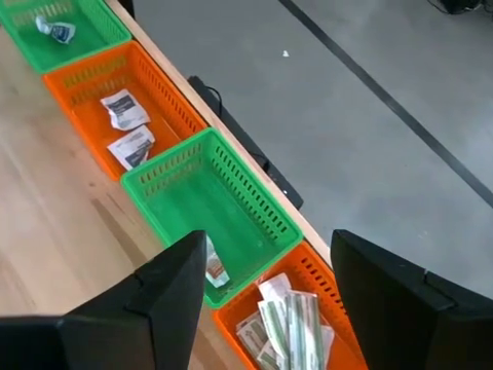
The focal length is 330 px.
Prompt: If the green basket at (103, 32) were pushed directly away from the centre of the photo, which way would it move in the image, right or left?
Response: left

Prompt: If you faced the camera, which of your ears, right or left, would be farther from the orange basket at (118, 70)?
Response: left

